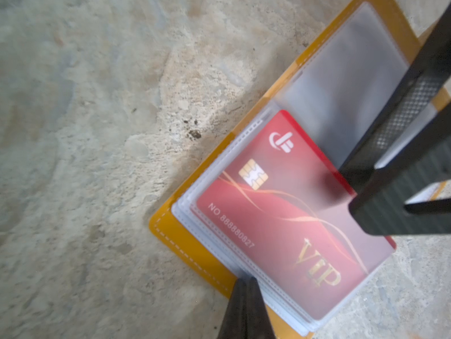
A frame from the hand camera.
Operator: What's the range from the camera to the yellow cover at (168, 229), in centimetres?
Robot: Close to 9 cm.
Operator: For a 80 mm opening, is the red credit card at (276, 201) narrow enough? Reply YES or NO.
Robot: YES
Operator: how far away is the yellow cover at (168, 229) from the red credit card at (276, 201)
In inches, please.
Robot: Roughly 2 in.
